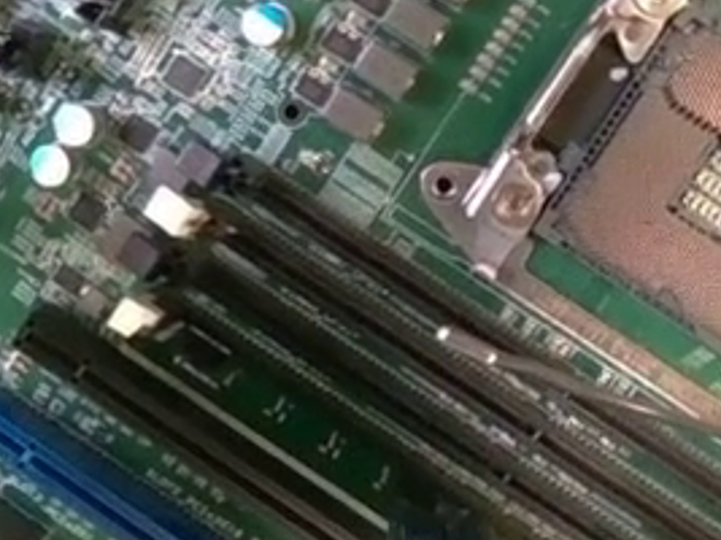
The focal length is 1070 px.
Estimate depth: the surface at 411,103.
Roughly 202 mm.
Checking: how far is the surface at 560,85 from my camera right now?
191 mm.
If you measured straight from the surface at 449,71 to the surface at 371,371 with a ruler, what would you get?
Best guess: 60 mm.
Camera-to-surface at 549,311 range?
That's 206 mm.
